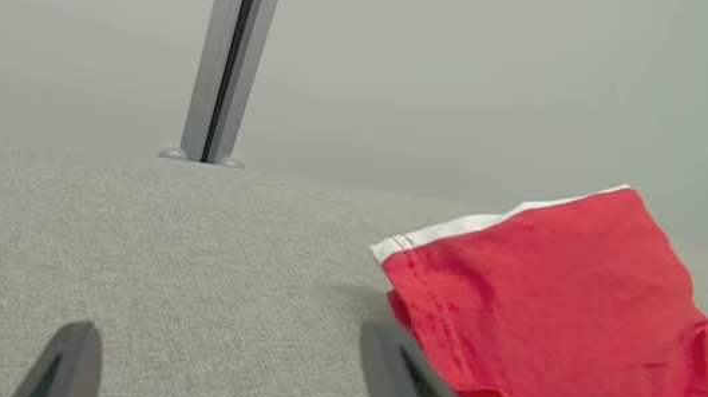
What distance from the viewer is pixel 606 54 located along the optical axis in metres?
0.903

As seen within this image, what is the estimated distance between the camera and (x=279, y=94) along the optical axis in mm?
768

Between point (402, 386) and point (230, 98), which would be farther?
point (230, 98)

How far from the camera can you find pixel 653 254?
0.328m

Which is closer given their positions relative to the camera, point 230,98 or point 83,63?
point 83,63

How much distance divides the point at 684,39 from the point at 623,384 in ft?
2.505

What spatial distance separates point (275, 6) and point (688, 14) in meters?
0.531

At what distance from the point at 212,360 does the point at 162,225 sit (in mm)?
107

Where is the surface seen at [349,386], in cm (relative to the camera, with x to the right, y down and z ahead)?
(-0.1, 7.6, 26.1)

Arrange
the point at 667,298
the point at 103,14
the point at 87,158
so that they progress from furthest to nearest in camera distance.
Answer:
the point at 103,14
the point at 87,158
the point at 667,298

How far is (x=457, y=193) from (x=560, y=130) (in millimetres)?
154

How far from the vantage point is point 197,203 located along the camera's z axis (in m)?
0.366

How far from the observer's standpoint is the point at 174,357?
0.236 metres

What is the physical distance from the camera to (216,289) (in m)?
0.288

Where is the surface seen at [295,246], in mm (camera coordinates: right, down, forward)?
(-32, 26, 355)

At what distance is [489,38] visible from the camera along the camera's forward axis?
0.831m

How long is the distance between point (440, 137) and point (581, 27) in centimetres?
20.5

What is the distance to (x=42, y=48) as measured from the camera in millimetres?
639

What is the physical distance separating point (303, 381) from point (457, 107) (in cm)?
65.0

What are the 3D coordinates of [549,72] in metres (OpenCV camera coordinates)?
(0.235, -0.150, 0.885)

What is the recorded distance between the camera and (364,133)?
0.831m

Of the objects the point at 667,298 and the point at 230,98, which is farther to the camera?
the point at 230,98

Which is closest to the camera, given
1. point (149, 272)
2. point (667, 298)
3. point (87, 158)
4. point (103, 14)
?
point (149, 272)
